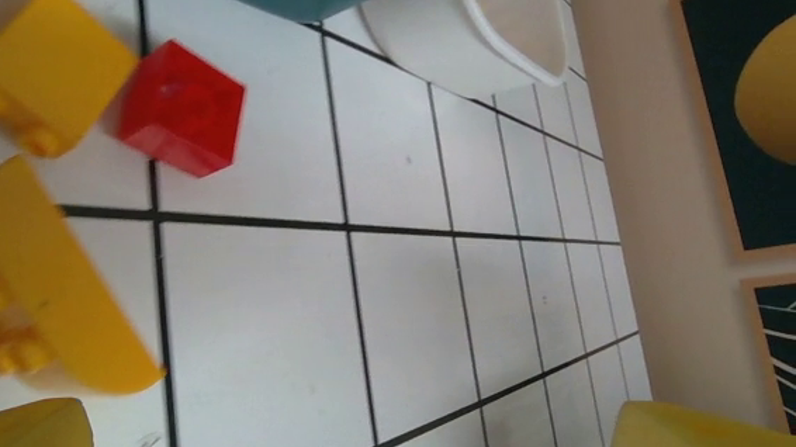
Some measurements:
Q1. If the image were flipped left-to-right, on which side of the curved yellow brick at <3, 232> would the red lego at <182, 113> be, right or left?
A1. Left

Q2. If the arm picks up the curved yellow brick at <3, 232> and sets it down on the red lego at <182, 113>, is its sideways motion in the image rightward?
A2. Yes

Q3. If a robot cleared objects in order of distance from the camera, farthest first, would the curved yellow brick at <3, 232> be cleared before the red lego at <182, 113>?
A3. No

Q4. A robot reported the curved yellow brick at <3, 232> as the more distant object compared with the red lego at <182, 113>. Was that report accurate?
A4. No

